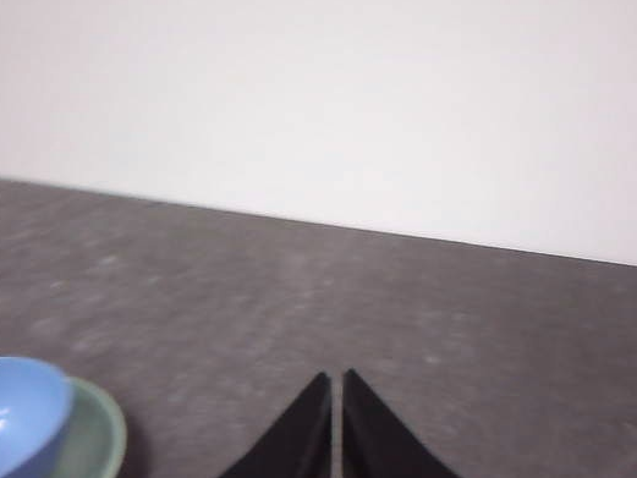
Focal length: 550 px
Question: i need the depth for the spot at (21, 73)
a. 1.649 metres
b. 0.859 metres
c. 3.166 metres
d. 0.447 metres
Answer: b.

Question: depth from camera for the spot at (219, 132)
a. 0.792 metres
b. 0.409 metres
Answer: a.

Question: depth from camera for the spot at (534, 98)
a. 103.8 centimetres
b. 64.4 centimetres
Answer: b.

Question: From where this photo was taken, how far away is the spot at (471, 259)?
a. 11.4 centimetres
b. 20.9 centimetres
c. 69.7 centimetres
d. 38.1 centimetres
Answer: c.

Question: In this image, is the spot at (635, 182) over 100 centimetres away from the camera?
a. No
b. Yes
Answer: a.

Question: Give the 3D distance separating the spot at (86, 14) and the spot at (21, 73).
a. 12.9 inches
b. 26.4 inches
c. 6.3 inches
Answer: c.

